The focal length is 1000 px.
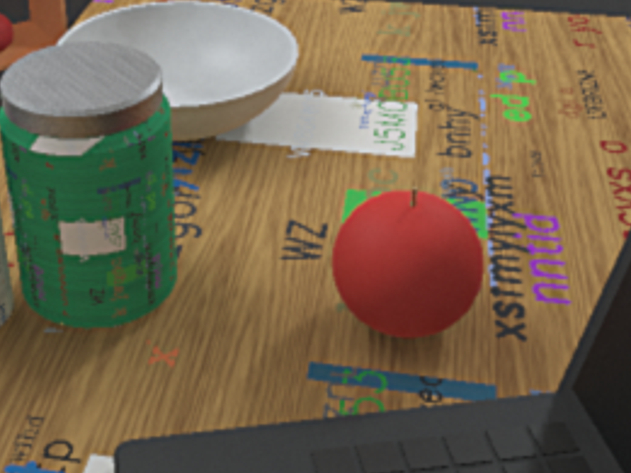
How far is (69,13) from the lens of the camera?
93.55 inches

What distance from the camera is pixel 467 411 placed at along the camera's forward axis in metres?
0.456

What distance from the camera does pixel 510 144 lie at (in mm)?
670

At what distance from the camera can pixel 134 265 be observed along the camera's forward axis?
48.3 centimetres

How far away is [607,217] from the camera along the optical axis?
606 millimetres

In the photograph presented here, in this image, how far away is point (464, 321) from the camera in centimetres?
52.3

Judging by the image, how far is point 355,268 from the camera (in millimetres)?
478

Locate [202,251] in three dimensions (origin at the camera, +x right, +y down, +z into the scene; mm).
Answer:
(-64, 8, 560)

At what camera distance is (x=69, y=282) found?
0.479m

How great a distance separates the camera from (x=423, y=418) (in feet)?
1.480
